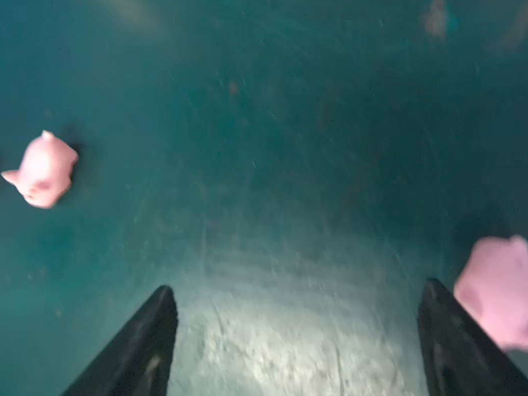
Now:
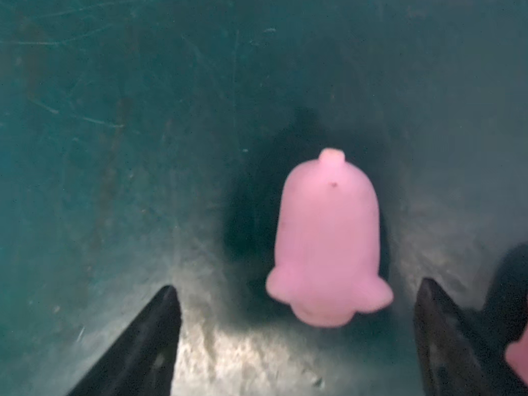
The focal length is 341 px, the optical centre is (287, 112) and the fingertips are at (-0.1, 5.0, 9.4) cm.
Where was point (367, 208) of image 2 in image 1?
out of view
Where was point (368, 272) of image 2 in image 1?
[526, 326]
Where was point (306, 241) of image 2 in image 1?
[490, 287]
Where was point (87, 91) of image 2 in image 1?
[355, 137]
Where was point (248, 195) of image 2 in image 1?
[439, 241]
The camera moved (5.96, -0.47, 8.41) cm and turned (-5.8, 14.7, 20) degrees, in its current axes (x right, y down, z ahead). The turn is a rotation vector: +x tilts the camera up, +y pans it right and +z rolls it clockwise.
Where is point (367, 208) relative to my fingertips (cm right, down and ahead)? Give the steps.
Match in image 1: out of view, so can't triangulate
Depth by eye: about 9.4 cm
Right of the camera: about 2.2 cm
Down from the camera: about 2.5 cm
From the fingertips = (right, down, depth) - fingertips = (2.2, 2.5, 9.4) - (-0.1, 5.0, 9.4) = (2.3, -2.5, 0.0) cm
Between the fingers? no
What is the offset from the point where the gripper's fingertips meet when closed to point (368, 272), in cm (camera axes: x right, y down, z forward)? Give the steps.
Match in image 1: (526, 326)
Lens distortion: small, but non-square pixels can throw off triangulation
Depth by eye: about 9.2 cm
Right of the camera: about 2.2 cm
Down from the camera: about 4.1 cm
From the fingertips = (right, down, depth) - fingertips = (2.2, 4.1, 9.2) - (-0.1, 5.0, 9.4) = (2.3, -0.9, -0.2) cm
Between the fingers? maybe
